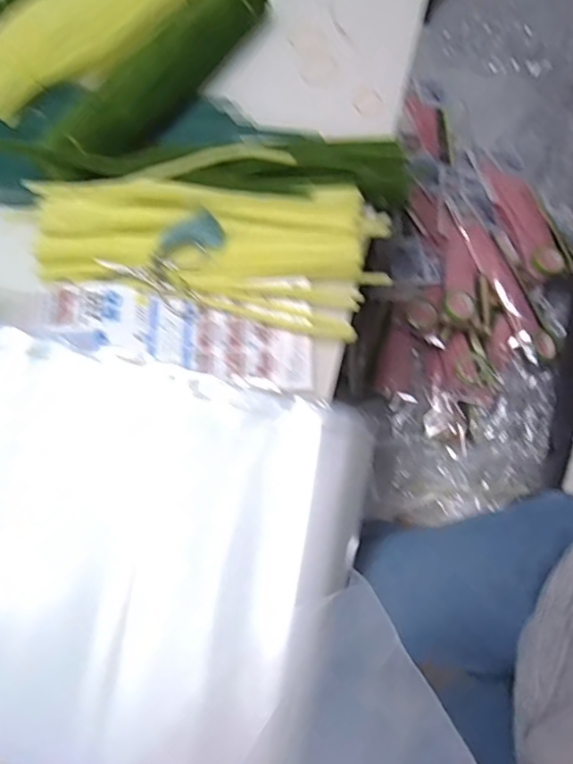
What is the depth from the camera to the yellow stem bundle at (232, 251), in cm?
51.5
